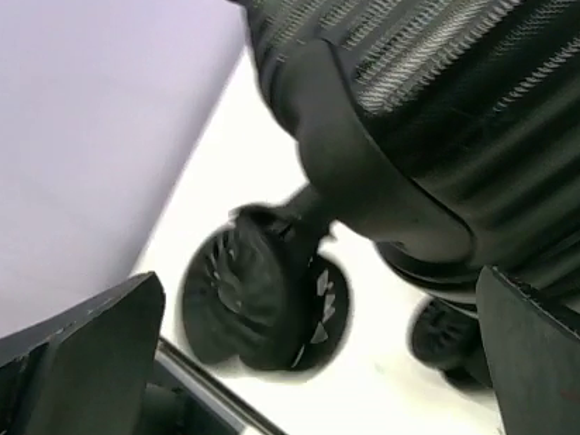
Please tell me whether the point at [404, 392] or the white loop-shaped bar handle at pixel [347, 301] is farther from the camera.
not in the image
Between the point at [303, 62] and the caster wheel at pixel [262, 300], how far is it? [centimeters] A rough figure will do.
9
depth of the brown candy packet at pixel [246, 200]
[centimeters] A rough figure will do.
brown candy packet not visible
